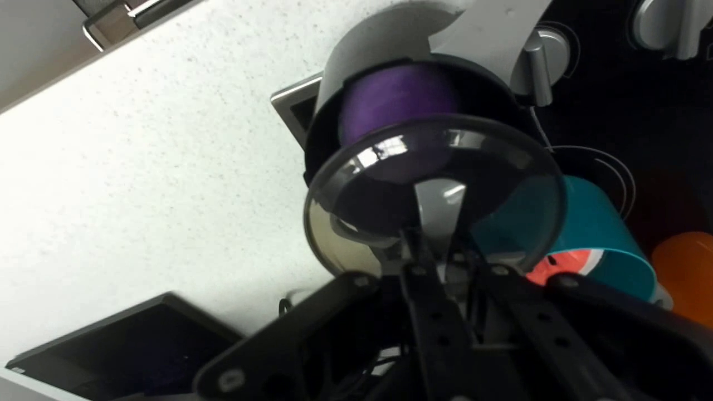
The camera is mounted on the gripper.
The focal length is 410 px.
**At which pixel can you see the lid, and how far away, in inches?**
[440, 161], 6 inches

**Which would the camera see as farther away: the dark flat panel seen at [128, 351] or the surface at [489, 274]?**
the dark flat panel seen at [128, 351]

**The surface at [695, 277] closer than 25 inches to the lens? True or false?**
true

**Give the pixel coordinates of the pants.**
not in the image

